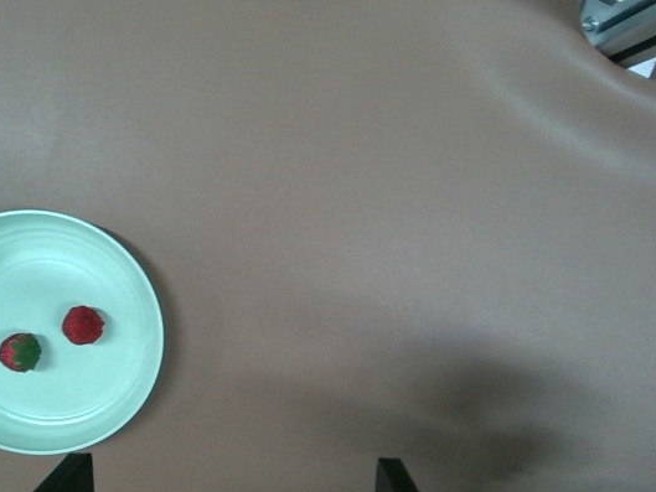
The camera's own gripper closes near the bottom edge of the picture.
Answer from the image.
depth of the pale mint-green plate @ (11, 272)
Answer:
0.392 m
L/R offset to the strawberry @ (20, 350) from the tips?
Answer:
0.182 m to the left
As the gripper's camera sees it, which way, up or down, to aim at the pale mint-green plate?
Answer:
up
